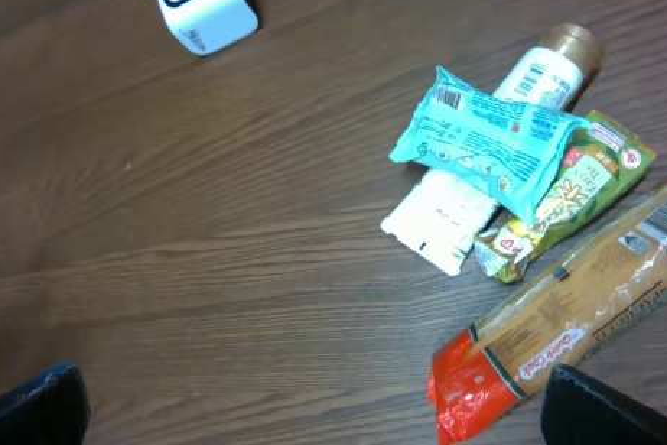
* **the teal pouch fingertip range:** 0.30m
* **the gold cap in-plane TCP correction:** 0.19m right, then 0.05m up
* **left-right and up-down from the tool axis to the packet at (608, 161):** 0.20m right, then 0.03m down
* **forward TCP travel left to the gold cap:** 0.30m
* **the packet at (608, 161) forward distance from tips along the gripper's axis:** 0.24m
